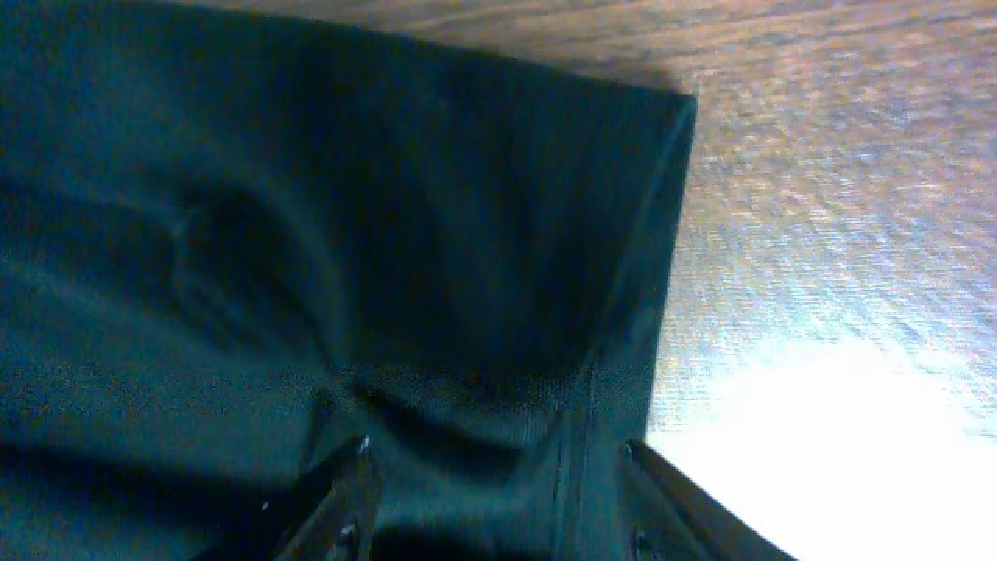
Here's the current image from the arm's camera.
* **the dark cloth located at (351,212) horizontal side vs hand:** left
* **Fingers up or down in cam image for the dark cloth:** up
